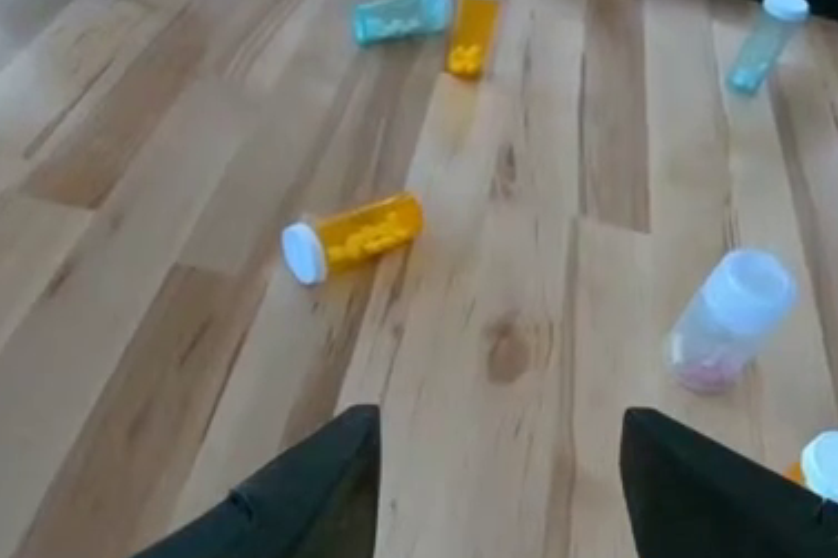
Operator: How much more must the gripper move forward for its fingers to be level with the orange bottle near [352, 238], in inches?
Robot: 8.8 in
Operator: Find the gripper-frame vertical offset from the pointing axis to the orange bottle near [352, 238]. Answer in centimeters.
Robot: Down 2.3 cm
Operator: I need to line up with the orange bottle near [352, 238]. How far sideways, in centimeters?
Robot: Left 5.5 cm
